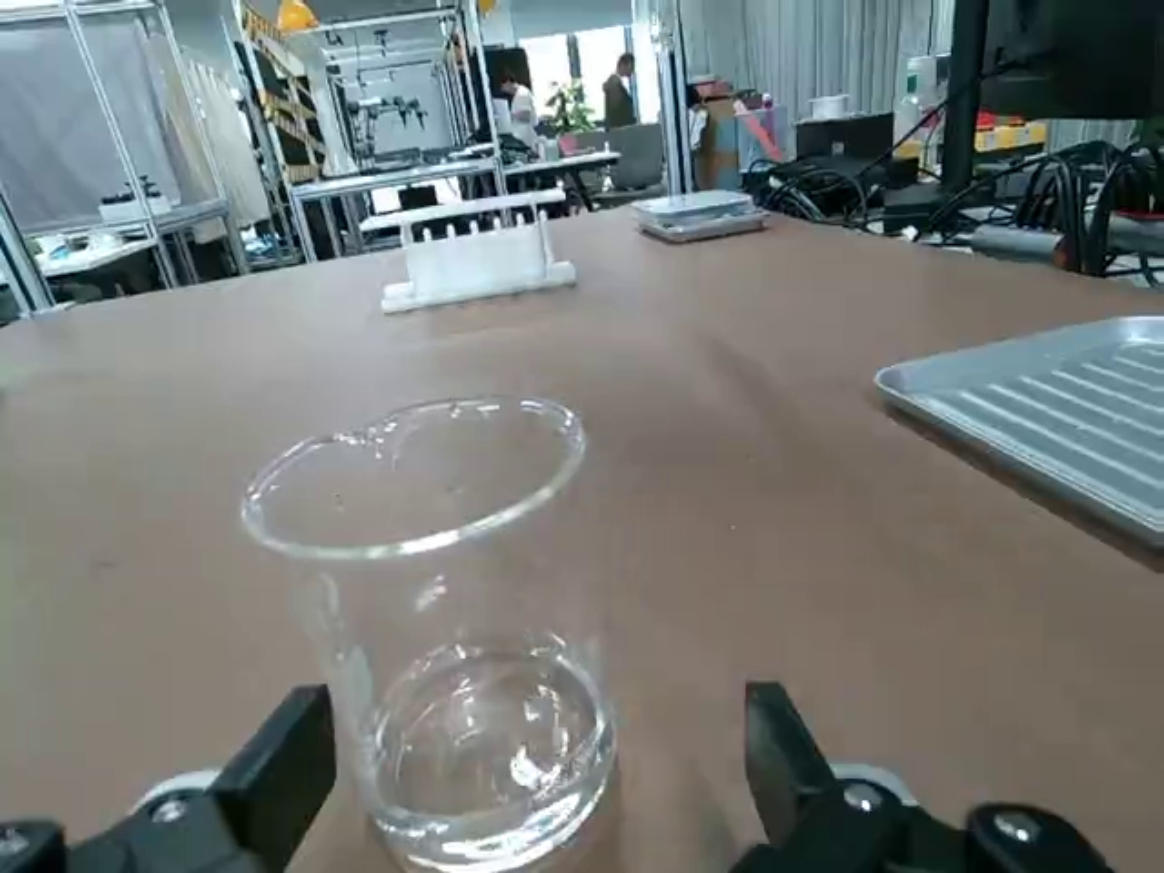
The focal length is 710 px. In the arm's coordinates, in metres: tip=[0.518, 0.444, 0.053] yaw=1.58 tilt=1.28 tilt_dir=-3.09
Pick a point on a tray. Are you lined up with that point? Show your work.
Tray: at (1064, 404)
Going straight down, the gripper lands at: (576, 839)
Offset right in the image ~ 0.244 m
Offset up in the image ~ 0.207 m
Image right, in the arm's axes = (cos(yaw), sin(yaw)) = (cos(1.58), sin(1.58)) = (-0.009, 1.000)
Image up, in the arm's axes = (-sin(yaw), cos(yaw)) = (-1.000, -0.009)
Move = offset right * image right + offset up * image up = 0.244 * (-0.009, 1.000) + 0.207 * (-1.000, -0.009) = (-0.209, 0.242) m
New position = tip + move = (0.518, 0.444) + (-0.209, 0.242) = (0.309, 0.686) m
Distance to move = sqrt((-0.209)**2 + 0.242**2) = 0.320 m
Lined up (within 0.02 m)? 0.320 >= 0.02, so no
